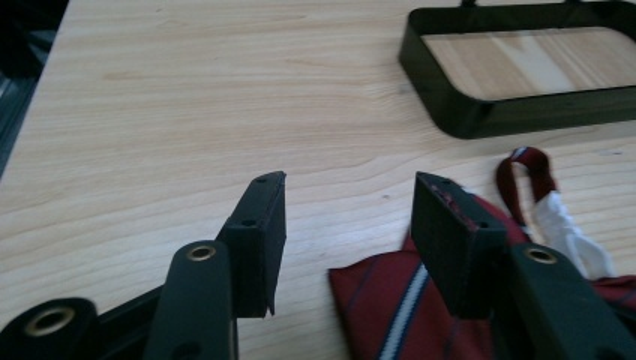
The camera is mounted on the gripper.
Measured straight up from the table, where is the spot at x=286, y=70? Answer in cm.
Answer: 0.0 cm
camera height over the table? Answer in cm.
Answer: 14.2 cm
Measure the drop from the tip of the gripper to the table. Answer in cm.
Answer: 4.5 cm
